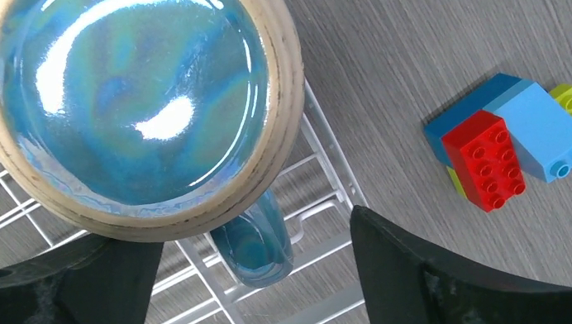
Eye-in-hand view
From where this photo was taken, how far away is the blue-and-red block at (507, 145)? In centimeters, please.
It's about 23.1 cm away.
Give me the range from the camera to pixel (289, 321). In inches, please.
The camera is 6.8 in from pixel (289, 321).
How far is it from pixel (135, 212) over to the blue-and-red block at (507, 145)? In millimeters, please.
~228 mm
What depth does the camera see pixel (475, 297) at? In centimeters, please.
6.1 cm, roughly.
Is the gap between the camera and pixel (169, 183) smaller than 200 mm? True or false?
True.
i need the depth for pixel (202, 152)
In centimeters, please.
I'd say 8.7 cm.
